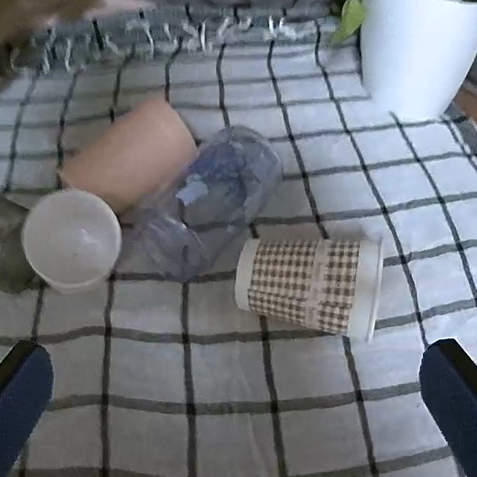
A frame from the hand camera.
[request] To keep a tool well away from the paper cup at pixel (316, 284), on which side of the white potted plant at pixel (421, 1) should it wait, right or left in the image?
[A] right [B] left
[reply] A
[request] If the photo were rotated 180 degrees, would the white potted plant at pixel (421, 1) be to the left or right of the paper cup at pixel (316, 284)?
[A] right [B] left
[reply] B
